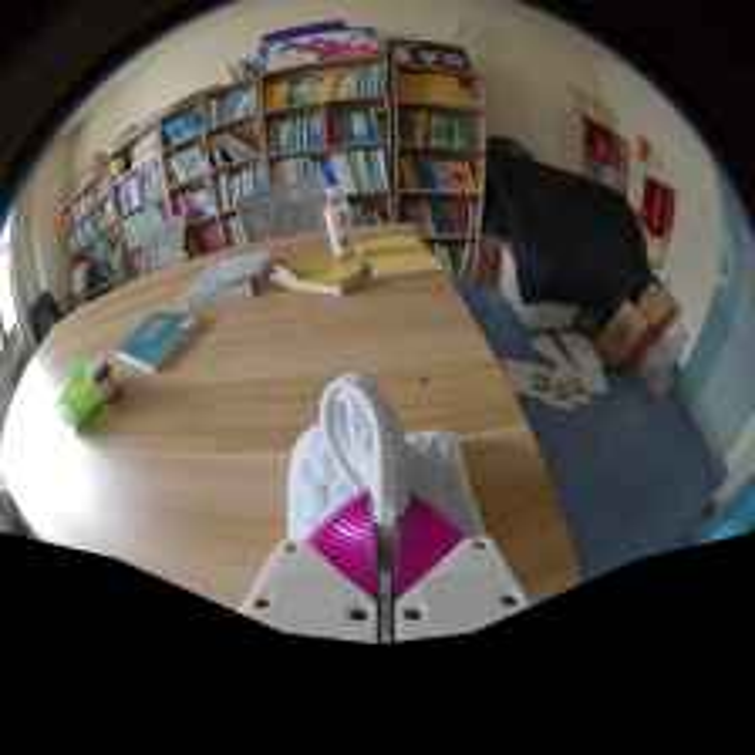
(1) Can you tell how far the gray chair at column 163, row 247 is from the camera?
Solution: About 159.9 cm.
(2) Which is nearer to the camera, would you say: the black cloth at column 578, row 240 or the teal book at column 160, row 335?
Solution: The teal book.
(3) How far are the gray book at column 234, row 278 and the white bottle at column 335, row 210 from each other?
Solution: About 30.1 cm.
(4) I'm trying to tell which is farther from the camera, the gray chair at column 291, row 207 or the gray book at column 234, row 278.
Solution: The gray chair.
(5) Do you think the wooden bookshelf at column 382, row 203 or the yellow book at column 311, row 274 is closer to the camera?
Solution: The yellow book.
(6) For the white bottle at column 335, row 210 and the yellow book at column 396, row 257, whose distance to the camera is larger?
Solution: The yellow book.
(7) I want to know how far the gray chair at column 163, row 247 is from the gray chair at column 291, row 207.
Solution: About 117.8 cm.
